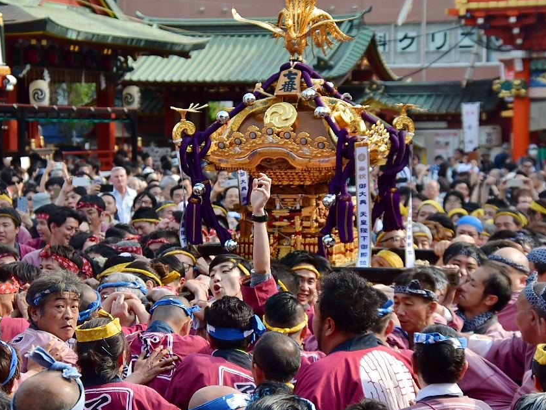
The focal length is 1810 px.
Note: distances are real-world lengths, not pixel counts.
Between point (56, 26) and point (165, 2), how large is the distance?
93.0ft

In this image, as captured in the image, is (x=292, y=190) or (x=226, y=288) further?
(x=292, y=190)

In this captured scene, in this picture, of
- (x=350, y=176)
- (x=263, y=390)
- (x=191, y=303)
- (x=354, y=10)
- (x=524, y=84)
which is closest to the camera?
(x=263, y=390)

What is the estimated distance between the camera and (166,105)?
144ft

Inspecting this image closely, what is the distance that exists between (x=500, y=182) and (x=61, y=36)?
10205 mm

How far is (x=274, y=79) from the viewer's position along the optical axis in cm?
1371

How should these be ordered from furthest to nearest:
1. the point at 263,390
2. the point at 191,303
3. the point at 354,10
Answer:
the point at 354,10 → the point at 191,303 → the point at 263,390

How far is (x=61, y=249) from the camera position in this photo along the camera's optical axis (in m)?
12.4

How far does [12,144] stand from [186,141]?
21.7m

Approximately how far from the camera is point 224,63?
4355cm

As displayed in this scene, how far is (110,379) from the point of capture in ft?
22.5

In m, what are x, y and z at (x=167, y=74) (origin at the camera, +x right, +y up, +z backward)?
(-2.48, 3.06, -42.52)

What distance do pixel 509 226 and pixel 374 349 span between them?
9595 mm

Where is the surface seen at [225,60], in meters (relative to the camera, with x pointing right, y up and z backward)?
(-1.15, 3.48, -43.83)

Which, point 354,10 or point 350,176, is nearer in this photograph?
point 350,176

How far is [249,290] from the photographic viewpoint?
9.36 meters

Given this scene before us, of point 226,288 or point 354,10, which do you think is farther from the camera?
point 354,10

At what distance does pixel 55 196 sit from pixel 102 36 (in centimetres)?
1356

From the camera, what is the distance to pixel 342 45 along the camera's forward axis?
43176 millimetres

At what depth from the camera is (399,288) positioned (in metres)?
8.95

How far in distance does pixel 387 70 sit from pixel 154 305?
3855cm

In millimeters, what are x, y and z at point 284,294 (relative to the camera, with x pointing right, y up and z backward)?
(52, -399, -8142)

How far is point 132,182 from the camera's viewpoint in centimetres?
2294
